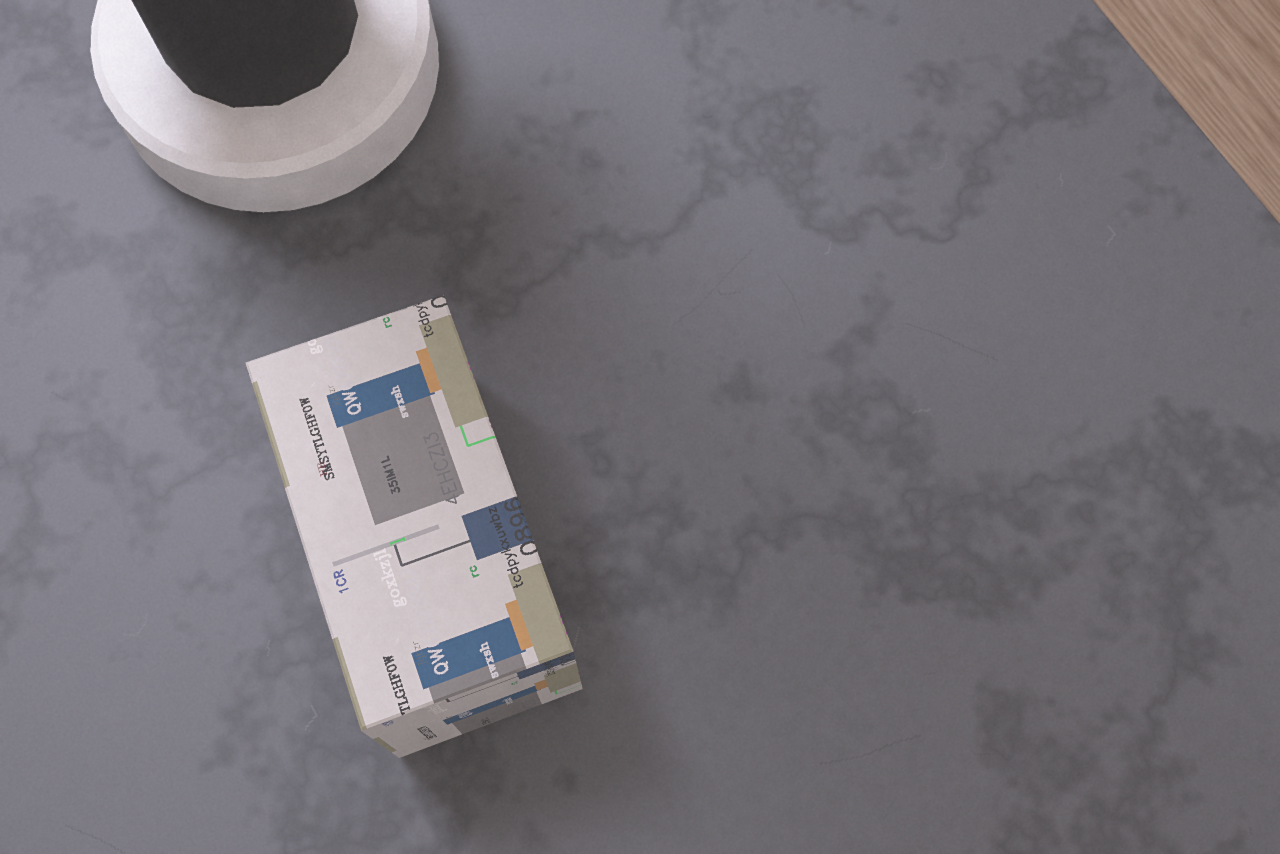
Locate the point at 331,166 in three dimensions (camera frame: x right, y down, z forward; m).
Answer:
(-0.113, -0.095, 0.551)

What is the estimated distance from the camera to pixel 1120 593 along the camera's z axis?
1.732ft

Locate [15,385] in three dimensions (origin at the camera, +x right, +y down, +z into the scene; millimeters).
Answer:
(-229, -15, 553)

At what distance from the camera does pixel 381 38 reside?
21.99 inches

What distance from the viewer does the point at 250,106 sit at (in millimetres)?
549

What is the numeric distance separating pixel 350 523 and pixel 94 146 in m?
0.223

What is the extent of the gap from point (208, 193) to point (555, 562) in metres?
0.190

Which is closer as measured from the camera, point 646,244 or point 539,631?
point 539,631

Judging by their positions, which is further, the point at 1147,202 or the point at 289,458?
the point at 1147,202

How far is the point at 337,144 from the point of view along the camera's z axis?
0.546 m

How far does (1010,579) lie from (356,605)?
0.750ft

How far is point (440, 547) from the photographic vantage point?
45.7 centimetres

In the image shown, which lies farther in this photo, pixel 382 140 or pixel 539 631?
pixel 382 140

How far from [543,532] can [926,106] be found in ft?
0.738

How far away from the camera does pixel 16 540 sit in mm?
534

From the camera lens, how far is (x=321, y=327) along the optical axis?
1.837 feet

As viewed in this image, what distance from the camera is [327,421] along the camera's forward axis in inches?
18.47

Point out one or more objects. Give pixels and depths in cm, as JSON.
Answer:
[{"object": "box", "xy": [412, 529], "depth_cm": 45.8}]
